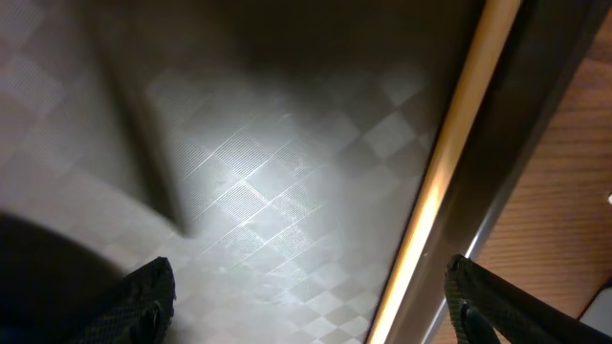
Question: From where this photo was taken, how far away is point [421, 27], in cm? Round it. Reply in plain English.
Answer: Seen from the camera, point [421, 27] lies at a depth of 8 cm.

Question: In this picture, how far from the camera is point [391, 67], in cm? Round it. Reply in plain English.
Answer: Point [391, 67] is at a depth of 9 cm.

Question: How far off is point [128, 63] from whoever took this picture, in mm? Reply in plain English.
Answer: From the viewpoint of this photo, point [128, 63] is 79 mm away.

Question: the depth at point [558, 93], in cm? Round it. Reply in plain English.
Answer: Point [558, 93] appears at a camera distance of 9 cm.

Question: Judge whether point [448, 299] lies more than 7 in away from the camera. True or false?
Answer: False

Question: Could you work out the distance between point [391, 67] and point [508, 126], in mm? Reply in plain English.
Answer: Measured in 3D, the distance from point [391, 67] to point [508, 126] is 41 mm.

